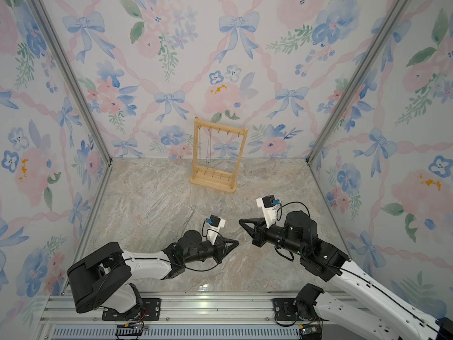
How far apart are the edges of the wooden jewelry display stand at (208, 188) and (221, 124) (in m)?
0.366
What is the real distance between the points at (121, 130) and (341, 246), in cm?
118.5
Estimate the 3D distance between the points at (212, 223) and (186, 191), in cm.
42.5
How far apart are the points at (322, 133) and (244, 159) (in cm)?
42.2
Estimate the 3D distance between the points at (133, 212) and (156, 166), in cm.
30.8
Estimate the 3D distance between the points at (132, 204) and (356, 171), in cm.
102.7
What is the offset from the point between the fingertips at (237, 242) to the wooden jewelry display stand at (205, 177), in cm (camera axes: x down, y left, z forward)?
-23.9, 10.0, 35.4
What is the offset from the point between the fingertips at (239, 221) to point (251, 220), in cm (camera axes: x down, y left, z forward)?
-1.1, -2.7, -4.4
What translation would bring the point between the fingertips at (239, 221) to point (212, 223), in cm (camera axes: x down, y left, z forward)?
0.6, 9.3, -0.7
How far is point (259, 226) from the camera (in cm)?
60.9
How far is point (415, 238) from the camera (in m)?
0.662
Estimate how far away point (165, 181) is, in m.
1.137
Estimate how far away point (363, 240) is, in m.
0.879
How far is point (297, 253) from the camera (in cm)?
57.6
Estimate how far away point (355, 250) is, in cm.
92.0
